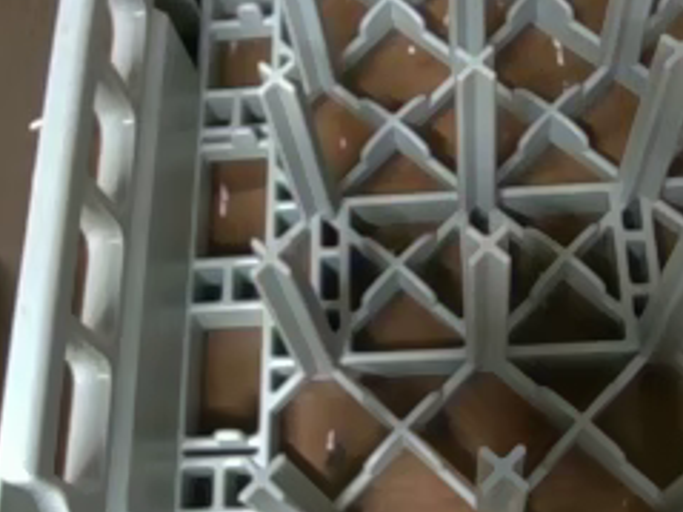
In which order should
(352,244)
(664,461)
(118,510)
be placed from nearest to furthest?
1. (118,510)
2. (664,461)
3. (352,244)

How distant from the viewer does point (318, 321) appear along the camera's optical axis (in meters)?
0.261

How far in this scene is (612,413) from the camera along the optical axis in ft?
0.932

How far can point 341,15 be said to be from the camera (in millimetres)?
358

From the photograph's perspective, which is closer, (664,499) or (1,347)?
(664,499)

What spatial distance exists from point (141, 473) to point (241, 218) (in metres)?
0.107

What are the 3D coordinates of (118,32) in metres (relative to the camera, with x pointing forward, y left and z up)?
(0.291, 0.068, 0.068)

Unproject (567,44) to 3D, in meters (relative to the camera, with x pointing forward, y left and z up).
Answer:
(0.342, -0.083, 0.078)

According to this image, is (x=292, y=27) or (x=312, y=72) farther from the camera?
(x=312, y=72)

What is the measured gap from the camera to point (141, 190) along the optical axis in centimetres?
28.4

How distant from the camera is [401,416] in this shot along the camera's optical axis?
29.1 cm

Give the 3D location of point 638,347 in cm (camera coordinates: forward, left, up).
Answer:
(28.2, -9.2, -2.8)

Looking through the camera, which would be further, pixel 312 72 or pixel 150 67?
pixel 312 72

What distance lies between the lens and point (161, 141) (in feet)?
0.992

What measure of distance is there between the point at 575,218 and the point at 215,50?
5.84 inches

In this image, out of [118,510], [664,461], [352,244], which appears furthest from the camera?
[352,244]

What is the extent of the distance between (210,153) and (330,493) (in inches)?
5.03

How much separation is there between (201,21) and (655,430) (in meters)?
0.218

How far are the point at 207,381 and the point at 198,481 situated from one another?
0.034 m

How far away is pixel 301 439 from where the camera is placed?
0.296 metres

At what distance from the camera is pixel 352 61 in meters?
0.348

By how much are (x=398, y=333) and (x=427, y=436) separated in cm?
3.5

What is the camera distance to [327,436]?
0.969 feet
